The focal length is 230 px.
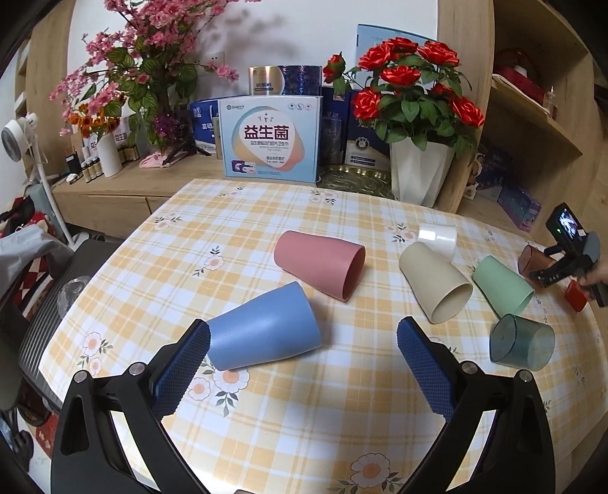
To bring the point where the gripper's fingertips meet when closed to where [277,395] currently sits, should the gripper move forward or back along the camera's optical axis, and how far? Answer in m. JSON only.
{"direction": "forward", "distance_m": 0.069}

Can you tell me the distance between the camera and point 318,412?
187 mm

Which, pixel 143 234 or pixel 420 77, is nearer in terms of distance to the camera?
pixel 420 77

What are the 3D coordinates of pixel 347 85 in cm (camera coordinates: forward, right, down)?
(39.7, 9.4, -35.4)

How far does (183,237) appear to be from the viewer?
0.379 metres

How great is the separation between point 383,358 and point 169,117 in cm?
100.3

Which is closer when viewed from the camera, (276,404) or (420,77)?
(276,404)

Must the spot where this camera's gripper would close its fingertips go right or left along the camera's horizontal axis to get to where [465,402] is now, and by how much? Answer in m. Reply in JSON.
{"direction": "right", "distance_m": 0.051}

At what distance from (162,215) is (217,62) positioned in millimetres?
689

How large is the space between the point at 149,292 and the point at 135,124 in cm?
84.7

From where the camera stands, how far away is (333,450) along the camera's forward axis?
0.513ft

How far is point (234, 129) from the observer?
549 millimetres

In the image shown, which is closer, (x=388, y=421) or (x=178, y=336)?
(x=388, y=421)

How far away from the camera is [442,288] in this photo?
0.235 m

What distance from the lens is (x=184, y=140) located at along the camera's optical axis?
2.528 feet

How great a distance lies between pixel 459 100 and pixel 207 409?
1.941ft

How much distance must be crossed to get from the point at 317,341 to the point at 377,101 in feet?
1.384

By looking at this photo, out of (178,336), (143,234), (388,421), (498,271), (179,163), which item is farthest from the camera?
(179,163)

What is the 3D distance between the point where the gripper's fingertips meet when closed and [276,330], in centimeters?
7.6

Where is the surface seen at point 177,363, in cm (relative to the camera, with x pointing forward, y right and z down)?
(7.3, -4.8, 4.3)

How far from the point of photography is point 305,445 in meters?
0.161

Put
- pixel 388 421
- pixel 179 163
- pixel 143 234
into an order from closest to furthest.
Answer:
1. pixel 388 421
2. pixel 143 234
3. pixel 179 163

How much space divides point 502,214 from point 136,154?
1.574 metres

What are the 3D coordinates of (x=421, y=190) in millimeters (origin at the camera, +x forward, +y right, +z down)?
(493, 285, -147)

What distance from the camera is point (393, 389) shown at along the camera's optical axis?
0.665ft

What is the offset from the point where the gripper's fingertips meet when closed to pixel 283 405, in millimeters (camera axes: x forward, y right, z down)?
(62, -19, 114)

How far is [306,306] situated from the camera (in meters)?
0.200
